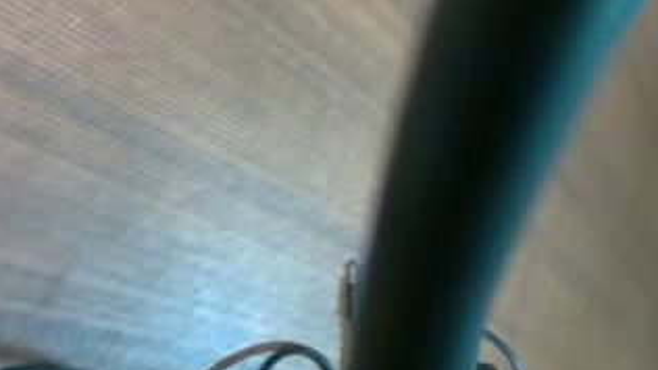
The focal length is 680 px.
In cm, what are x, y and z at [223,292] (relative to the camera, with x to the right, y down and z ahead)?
(-3.4, 3.6, 24.3)

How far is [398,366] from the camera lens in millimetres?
75

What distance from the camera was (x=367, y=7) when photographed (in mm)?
273

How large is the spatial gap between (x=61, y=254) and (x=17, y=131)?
0.117 feet

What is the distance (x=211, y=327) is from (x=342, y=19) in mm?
123

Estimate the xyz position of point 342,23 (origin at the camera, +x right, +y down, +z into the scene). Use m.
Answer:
(0.006, -0.063, 0.265)

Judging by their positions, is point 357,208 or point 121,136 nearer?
point 121,136

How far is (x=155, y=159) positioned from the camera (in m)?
0.22

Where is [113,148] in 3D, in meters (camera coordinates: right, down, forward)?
(-0.060, -0.011, 0.208)

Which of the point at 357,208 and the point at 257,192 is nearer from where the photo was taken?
the point at 257,192

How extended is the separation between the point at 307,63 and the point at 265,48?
2.0 centimetres

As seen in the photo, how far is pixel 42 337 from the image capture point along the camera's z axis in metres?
0.20

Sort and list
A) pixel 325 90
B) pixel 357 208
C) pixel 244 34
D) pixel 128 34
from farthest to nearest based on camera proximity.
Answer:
pixel 357 208
pixel 325 90
pixel 244 34
pixel 128 34

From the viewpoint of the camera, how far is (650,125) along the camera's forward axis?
0.54 meters

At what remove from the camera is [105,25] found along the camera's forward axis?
20.2 centimetres

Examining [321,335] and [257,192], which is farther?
[321,335]

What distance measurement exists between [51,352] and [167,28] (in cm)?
9.8

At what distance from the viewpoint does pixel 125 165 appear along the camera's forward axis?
8.36 inches

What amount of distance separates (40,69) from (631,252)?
0.48m

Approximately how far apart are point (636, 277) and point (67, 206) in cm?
49.1

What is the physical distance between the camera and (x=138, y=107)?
8.35 inches

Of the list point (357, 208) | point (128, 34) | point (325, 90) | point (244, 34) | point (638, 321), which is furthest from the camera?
point (638, 321)

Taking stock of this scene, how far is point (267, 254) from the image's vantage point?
25.5cm
